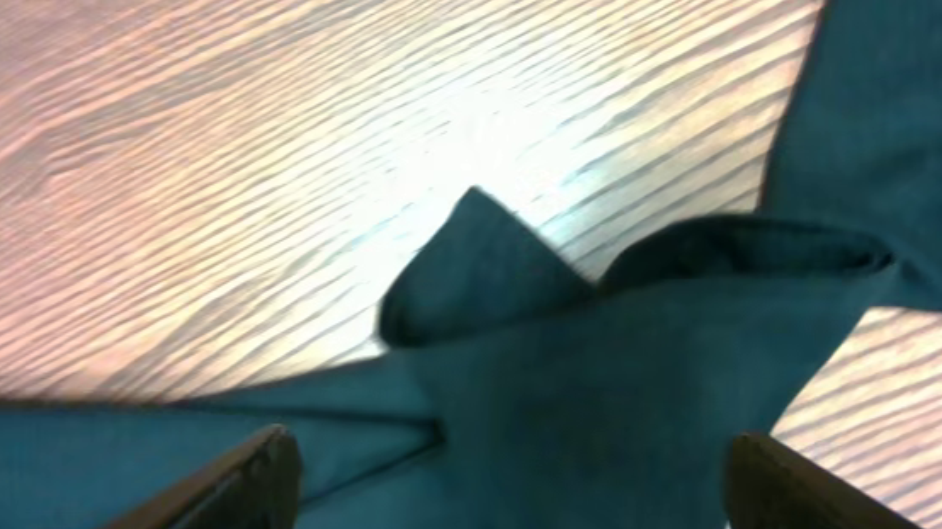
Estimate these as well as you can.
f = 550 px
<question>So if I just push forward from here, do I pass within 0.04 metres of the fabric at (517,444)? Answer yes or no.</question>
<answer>No.</answer>
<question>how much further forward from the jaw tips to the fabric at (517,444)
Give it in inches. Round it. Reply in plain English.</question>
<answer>The fingertips would come level with the fabric at (517,444) after a forward move of 4 inches.</answer>
